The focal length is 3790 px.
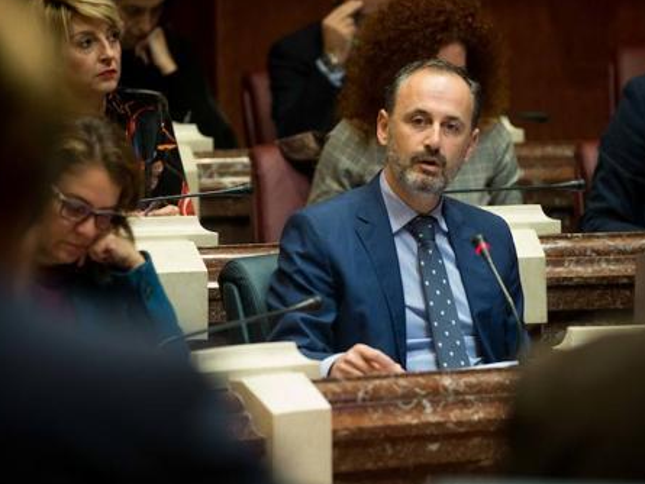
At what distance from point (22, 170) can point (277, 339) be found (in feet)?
13.2

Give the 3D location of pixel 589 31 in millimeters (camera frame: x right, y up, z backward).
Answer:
(1028, 813, -14583)

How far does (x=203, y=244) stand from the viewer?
705 cm

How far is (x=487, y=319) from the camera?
6775 mm

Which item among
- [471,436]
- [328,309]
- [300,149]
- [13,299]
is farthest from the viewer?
[300,149]

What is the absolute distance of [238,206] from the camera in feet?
32.2

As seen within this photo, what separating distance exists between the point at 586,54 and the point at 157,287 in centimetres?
950

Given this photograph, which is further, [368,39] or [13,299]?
[368,39]

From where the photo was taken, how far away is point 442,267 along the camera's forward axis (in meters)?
6.82

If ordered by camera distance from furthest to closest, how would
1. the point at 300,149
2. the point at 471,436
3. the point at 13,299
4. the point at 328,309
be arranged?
the point at 300,149
the point at 328,309
the point at 471,436
the point at 13,299

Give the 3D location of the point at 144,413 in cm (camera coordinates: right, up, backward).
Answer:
(-11, -11, -238)

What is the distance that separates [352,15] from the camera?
10984mm

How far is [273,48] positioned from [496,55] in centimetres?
198

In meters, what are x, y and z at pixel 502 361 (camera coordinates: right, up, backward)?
(0.32, -0.21, -6.79)

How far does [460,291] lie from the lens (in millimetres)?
6822

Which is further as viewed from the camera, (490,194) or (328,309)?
(490,194)

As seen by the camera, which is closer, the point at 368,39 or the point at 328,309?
the point at 328,309

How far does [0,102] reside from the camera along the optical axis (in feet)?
7.83

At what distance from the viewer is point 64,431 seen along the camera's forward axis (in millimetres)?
2330

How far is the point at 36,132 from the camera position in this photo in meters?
2.43

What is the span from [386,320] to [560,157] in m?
3.97

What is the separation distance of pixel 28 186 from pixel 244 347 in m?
2.53

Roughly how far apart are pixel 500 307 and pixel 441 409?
1825 mm
